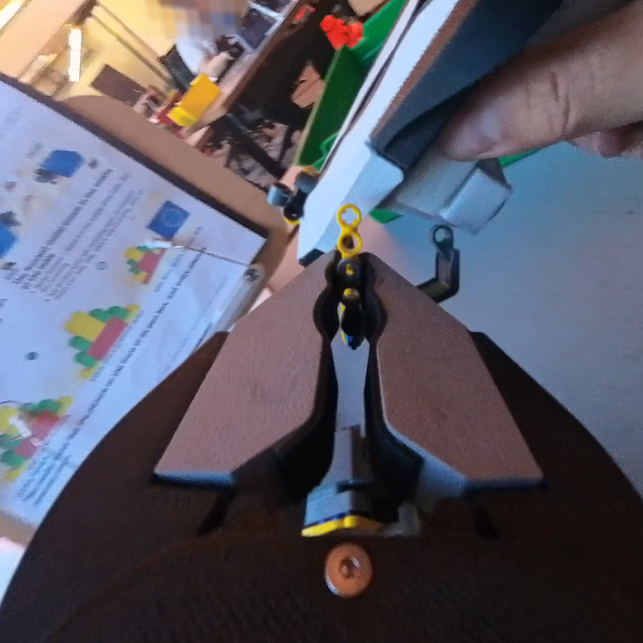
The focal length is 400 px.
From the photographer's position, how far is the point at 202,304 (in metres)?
0.35

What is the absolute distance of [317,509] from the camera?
0.618ft

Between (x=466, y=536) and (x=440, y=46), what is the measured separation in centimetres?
9.4

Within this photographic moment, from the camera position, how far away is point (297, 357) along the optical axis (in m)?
0.09

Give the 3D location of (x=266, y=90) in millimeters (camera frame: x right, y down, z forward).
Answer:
(-230, -1026, 1712)

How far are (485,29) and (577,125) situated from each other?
3.7 centimetres

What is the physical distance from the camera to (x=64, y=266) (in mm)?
344

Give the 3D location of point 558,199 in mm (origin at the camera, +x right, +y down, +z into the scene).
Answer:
(156, -80, 241)

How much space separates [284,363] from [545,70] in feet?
0.31

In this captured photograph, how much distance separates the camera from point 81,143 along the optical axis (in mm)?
351

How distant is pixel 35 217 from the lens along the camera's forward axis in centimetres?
34.3

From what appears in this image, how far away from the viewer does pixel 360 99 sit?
14.5 cm

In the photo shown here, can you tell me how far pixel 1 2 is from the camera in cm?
494.6

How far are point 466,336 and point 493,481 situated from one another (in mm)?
36

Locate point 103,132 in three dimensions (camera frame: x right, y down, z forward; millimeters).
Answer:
(-189, -168, 355)

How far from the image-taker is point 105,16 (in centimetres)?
485.7
